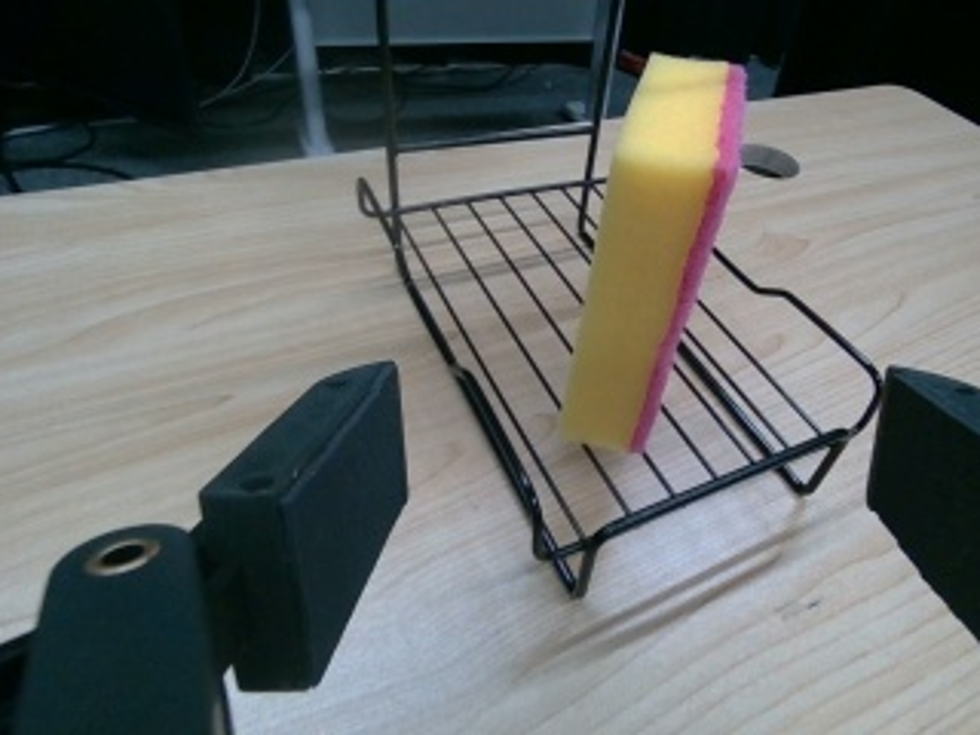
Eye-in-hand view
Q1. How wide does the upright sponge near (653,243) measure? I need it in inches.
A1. About 1.1 inches.

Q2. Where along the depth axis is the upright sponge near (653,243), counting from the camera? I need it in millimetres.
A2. About 169 millimetres.

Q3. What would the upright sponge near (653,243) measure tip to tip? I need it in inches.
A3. About 4.9 inches.

